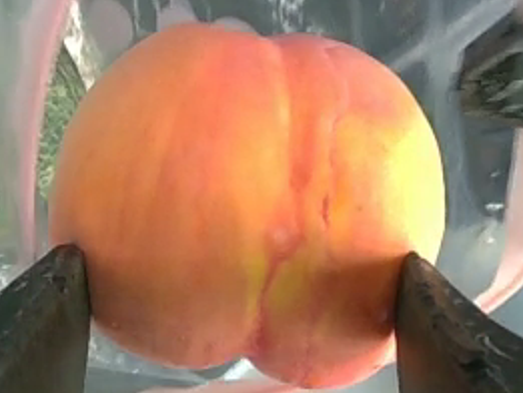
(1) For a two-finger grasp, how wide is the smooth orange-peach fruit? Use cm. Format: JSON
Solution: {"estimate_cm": 7.2}
